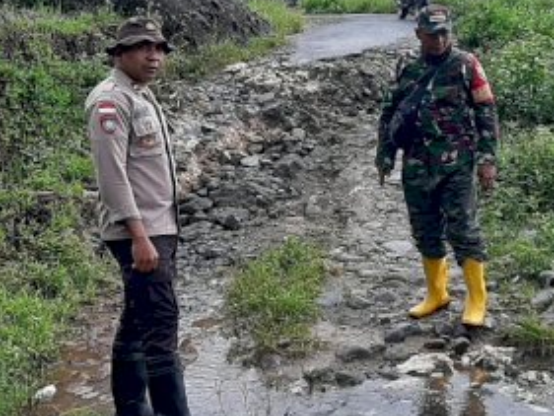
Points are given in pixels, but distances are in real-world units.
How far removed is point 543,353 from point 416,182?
1114mm

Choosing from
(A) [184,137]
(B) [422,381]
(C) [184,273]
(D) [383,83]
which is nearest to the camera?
(B) [422,381]

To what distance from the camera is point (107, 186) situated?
4.41 m

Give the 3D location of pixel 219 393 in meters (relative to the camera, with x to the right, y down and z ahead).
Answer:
(-0.27, 0.90, 5.45)

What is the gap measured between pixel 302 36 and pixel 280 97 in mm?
5492

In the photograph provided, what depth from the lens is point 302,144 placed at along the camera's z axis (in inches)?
421

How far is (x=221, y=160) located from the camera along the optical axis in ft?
32.7

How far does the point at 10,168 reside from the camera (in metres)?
8.52

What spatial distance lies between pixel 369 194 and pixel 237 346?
332cm

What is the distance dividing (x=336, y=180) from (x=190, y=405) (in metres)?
4.65

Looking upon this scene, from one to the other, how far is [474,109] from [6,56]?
5130 mm

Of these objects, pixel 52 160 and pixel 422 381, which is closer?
pixel 422 381

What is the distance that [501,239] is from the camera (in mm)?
7525

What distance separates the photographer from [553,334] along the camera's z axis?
566 centimetres

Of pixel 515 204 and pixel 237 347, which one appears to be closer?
pixel 237 347

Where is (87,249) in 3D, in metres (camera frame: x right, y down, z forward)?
(-1.26, 0.28, 7.60)

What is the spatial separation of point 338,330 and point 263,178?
11.6 ft

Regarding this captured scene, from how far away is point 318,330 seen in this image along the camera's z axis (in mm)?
6183

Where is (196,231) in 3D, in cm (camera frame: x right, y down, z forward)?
(-60, 18, 847)

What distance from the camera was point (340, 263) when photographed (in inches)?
293

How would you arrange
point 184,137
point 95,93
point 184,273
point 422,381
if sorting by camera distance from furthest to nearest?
point 184,137 → point 184,273 → point 422,381 → point 95,93

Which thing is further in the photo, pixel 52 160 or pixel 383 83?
pixel 383 83

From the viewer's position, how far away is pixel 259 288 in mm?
6600
